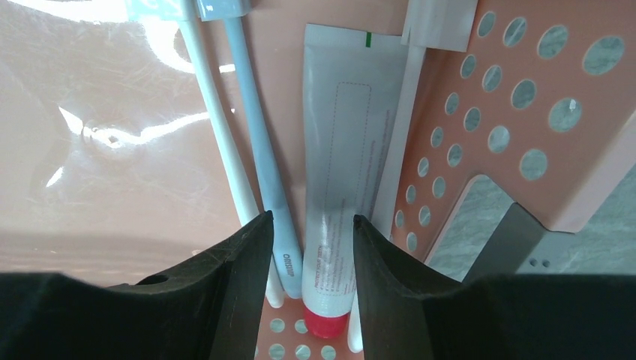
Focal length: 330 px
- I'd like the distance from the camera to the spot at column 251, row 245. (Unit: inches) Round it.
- 4 inches
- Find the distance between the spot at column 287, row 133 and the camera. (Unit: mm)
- 150 millimeters
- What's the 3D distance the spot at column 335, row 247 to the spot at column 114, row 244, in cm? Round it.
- 12 centimeters
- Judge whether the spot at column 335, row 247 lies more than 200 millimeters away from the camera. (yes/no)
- No
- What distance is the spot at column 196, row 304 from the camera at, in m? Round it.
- 0.06 meters
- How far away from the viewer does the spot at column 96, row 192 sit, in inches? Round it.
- 6 inches
